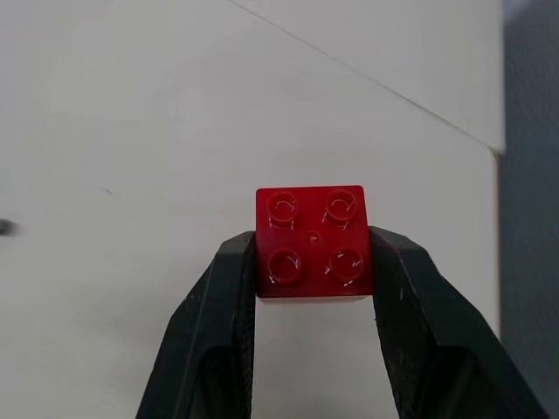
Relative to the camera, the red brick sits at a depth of 9.0 cm.
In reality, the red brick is 3.0 cm wide.
